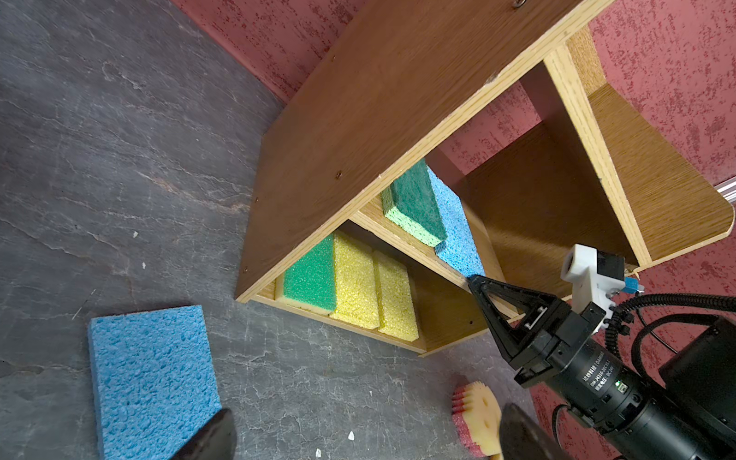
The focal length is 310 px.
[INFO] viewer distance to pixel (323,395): 338 mm
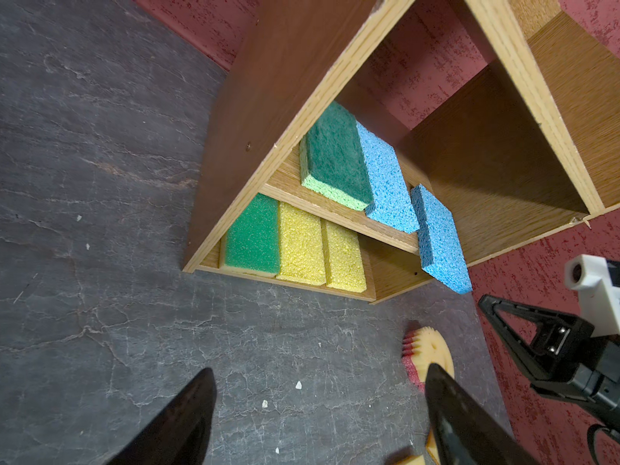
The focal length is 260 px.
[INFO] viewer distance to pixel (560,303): 642 mm
